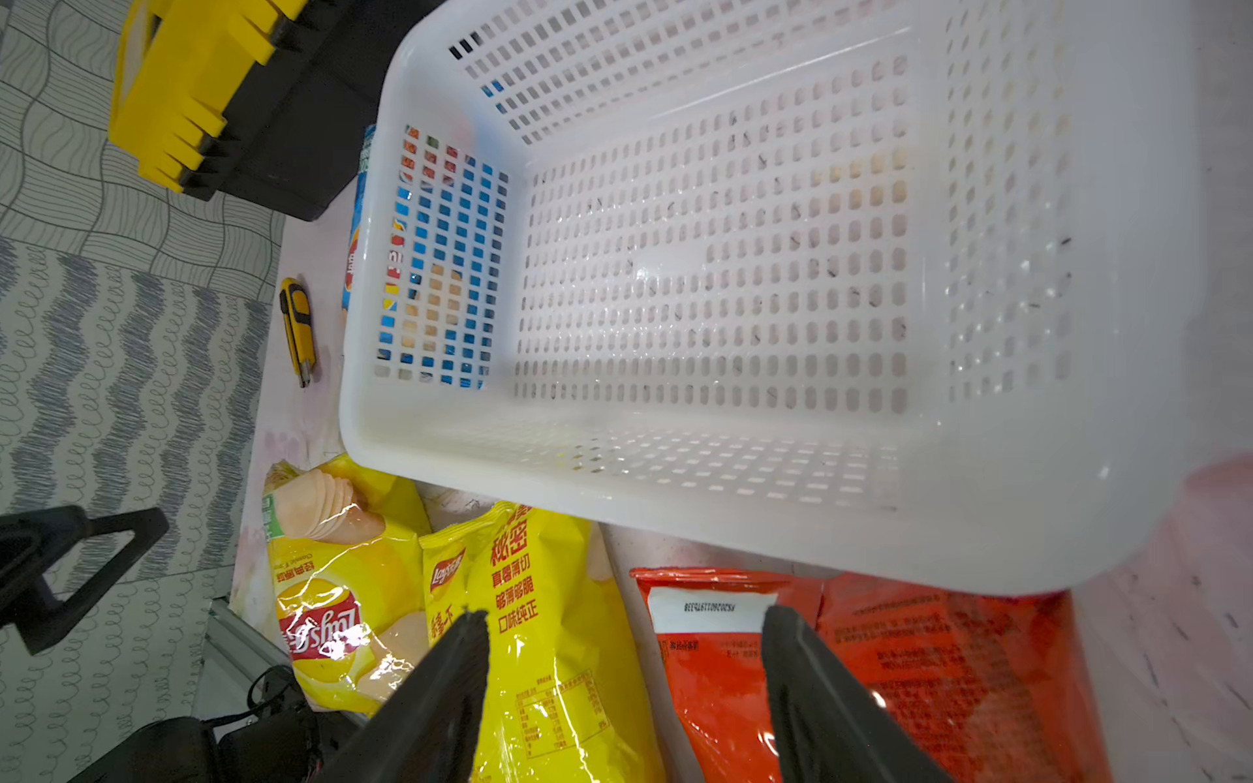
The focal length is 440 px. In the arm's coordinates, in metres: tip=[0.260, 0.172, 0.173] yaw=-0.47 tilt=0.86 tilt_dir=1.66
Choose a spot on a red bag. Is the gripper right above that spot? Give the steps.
Red bag: at (881, 677)
Where the gripper would land: (783, 553)
Gap right in the image ≈ 0.043 m
Gap up in the image ≈ -0.025 m
Image right, in the arm's axes = (cos(yaw), sin(yaw)) = (cos(-0.47), sin(-0.47)) = (0.892, -0.453)
Image up, in the arm's axes = (-sin(yaw), cos(yaw)) = (0.453, 0.892)
Move = gap right × image right + gap up × image up = 0.043 × (0.892, -0.453) + (-0.025) × (0.453, 0.892) = (0.027, -0.042) m
Goal = tip + move = (0.260, 0.172) + (0.027, -0.042) = (0.287, 0.130) m
Length of the move = √(0.027² + (-0.042)²) = 0.050 m
Lined up (within 0.02 m)? 0.050 ≥ 0.02, so no
